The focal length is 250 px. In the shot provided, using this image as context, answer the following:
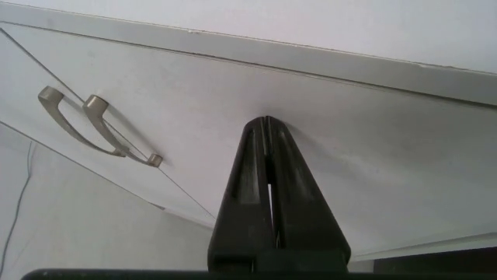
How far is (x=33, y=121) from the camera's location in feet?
1.060

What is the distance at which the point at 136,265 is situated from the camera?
2.695 ft

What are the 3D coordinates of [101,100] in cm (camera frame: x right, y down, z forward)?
(-10.5, -2.8, 18.5)

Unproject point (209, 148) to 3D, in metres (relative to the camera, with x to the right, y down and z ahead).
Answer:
(-0.030, 0.008, 0.208)

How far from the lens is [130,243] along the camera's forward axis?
84.6cm

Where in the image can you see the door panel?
(372, 162)

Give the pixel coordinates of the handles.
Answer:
[101,128]

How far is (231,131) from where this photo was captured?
0.169m

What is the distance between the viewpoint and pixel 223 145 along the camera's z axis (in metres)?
0.195

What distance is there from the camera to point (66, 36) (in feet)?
0.468

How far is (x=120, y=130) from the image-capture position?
23.4 cm

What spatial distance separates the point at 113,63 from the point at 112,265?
0.883m

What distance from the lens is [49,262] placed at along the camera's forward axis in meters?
0.832
